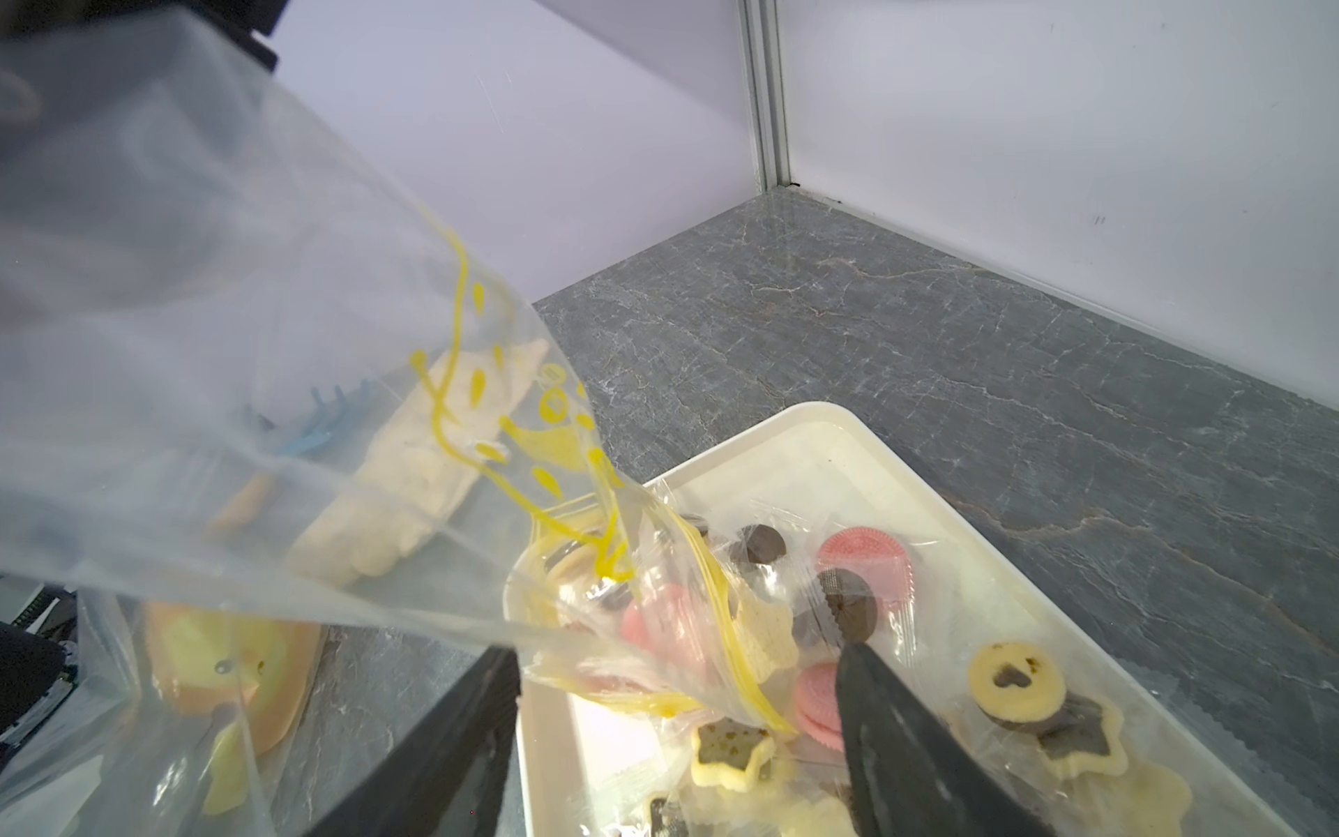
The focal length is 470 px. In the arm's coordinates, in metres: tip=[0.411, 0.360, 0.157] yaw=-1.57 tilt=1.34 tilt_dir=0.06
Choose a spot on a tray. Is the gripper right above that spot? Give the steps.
Tray: at (811, 463)
Where the gripper would land: (749, 803)
Offset right in the image ~ 0.053 m
Offset up in the image ~ 0.160 m
Image right, in the arm's axes = (cos(yaw), sin(yaw)) = (cos(-1.57), sin(-1.57)) = (0.001, -1.000)
Image up, in the arm's axes = (-sin(yaw), cos(yaw)) = (1.000, 0.001)
Move = offset right * image right + offset up * image up = 0.053 * (0.001, -1.000) + 0.160 * (1.000, 0.001) = (0.160, -0.053) m
Goal = tip + move = (0.411, 0.360) + (0.160, -0.053) = (0.571, 0.307) m
Length of the move = sqrt(0.160**2 + (-0.053)**2) = 0.169 m
Lined up (within 0.02 m)? 0.169 >= 0.02, so no
